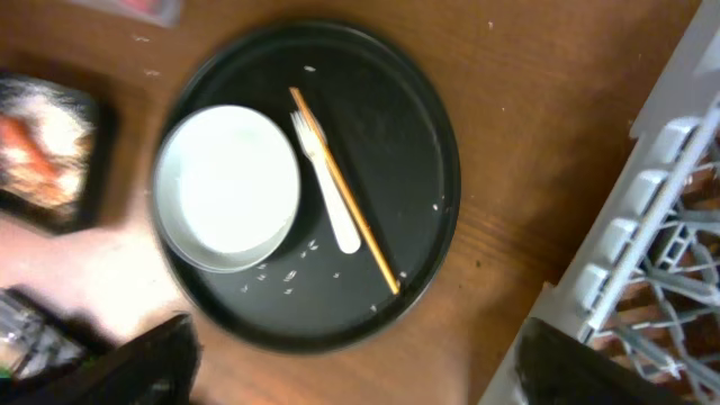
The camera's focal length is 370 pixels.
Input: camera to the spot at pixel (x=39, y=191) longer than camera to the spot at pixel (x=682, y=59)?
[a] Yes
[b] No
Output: [a] Yes
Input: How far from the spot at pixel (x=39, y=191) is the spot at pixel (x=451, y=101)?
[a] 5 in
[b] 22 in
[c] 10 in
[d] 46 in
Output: [b] 22 in
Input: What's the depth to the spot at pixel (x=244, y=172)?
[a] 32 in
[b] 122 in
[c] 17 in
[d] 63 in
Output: [c] 17 in
